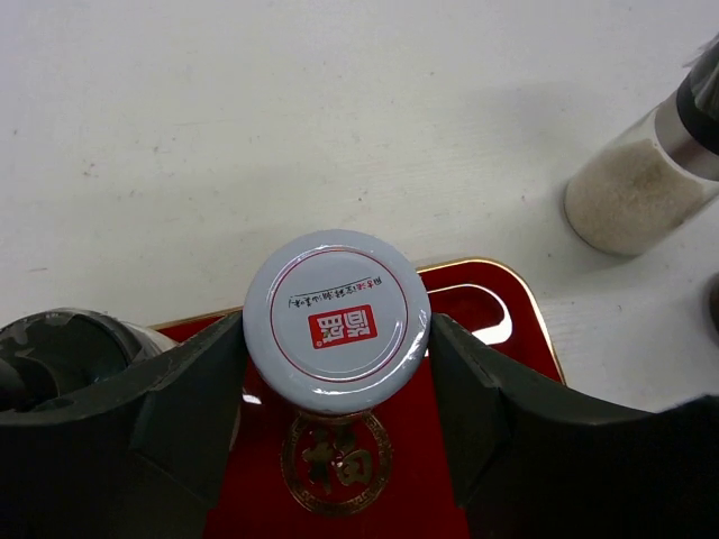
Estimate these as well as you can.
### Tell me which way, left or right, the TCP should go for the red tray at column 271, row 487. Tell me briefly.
The answer is left.

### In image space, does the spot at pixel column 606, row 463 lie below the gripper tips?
Yes.

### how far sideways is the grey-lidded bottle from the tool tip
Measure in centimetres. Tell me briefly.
Estimate: 15.1 cm right.

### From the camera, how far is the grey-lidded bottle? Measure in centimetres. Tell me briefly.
The camera is 20.9 cm from the grey-lidded bottle.

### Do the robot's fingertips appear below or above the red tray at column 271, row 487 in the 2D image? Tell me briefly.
The robot's fingertips appear above the red tray at column 271, row 487 in the 2D image.

